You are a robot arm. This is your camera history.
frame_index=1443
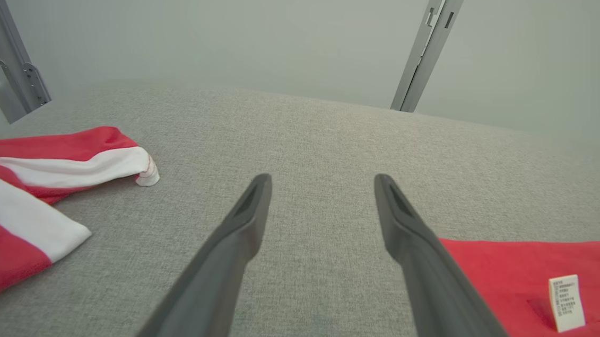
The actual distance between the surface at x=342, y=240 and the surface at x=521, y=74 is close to 77.8 centimeters.
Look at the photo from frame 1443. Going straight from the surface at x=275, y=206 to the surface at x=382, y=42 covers 57.2 centimeters.
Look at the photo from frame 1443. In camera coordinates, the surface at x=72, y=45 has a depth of 63.9 centimeters.
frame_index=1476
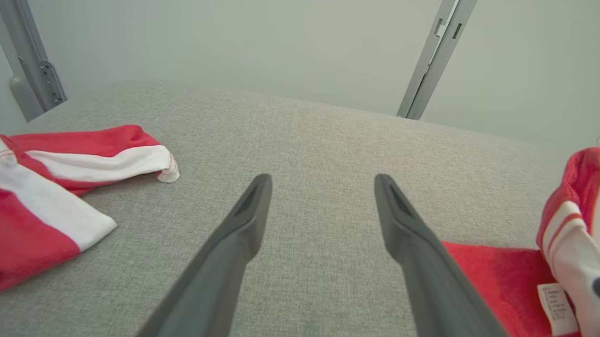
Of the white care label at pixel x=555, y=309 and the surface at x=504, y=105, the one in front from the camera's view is the white care label at pixel x=555, y=309.
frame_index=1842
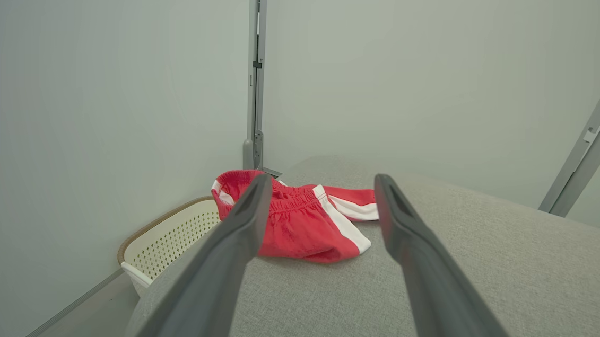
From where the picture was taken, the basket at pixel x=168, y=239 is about 70.3 centimeters away.
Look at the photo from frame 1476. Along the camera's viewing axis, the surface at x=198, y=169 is 24.7 centimeters out.
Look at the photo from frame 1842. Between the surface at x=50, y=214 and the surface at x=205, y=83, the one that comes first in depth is the surface at x=50, y=214.
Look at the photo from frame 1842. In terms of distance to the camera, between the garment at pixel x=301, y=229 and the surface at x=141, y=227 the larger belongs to the surface at x=141, y=227.
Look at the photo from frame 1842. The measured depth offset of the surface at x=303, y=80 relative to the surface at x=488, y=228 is 50.8 centimeters.
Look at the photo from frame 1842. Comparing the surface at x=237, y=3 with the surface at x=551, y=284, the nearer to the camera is the surface at x=551, y=284.
